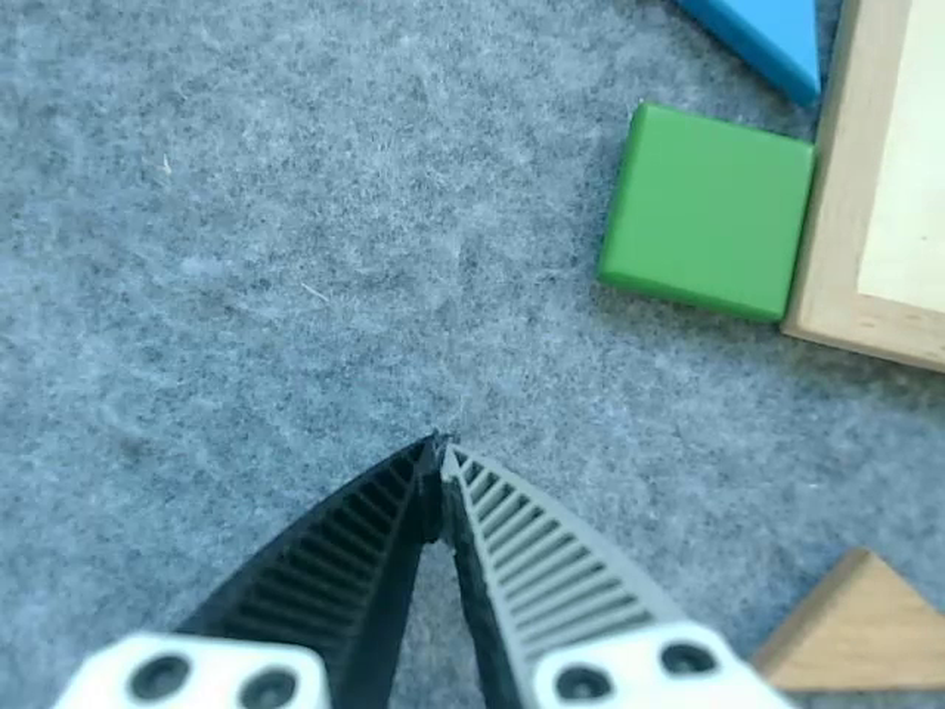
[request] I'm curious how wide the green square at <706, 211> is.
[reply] 3.6 centimetres
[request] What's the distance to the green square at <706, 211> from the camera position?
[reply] 12.5 centimetres
